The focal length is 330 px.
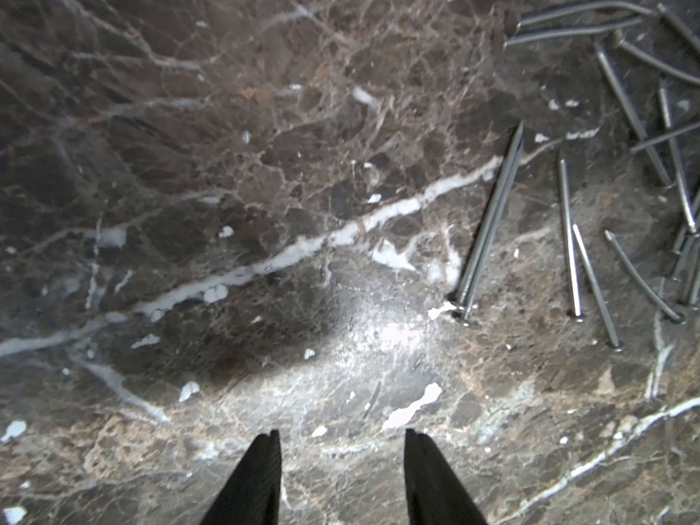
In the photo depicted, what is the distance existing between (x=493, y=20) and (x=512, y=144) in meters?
0.043

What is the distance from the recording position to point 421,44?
0.118 m

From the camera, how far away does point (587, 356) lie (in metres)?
0.170

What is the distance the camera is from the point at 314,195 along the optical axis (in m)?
0.118

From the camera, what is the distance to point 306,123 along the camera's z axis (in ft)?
0.370

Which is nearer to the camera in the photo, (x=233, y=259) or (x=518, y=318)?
(x=233, y=259)

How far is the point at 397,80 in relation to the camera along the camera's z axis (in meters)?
0.118

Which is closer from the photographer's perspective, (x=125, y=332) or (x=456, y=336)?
(x=125, y=332)

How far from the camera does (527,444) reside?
0.562 feet

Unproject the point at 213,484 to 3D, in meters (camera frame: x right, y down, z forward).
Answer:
(-0.054, 0.083, 0.129)

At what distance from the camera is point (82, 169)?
0.098 m

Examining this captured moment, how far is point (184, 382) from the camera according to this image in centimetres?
11.9

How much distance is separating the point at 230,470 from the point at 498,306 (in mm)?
130

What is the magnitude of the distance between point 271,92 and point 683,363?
256 millimetres

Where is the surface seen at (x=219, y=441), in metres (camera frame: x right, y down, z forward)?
(-0.051, 0.065, 0.126)

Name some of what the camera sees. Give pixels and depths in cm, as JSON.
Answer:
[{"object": "brown marble desktop", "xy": [189, 182], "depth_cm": 10.7}]

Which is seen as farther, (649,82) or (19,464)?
(649,82)

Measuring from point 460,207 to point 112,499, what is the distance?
0.169 m
